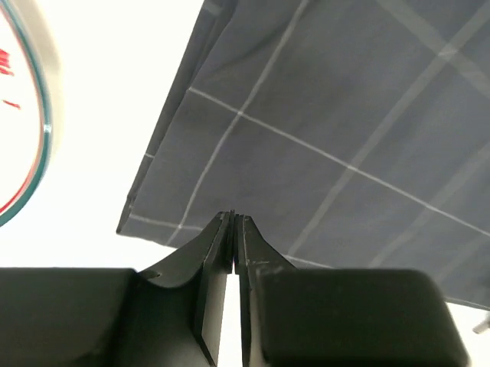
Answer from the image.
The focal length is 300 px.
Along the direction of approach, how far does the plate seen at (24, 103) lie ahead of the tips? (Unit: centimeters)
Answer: 5 cm.
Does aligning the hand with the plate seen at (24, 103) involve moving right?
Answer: Nope.
